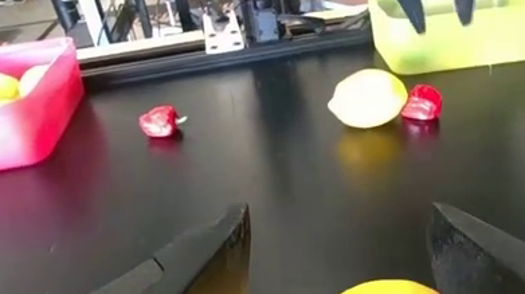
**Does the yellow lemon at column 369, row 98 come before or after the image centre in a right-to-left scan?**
before

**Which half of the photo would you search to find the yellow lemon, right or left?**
right

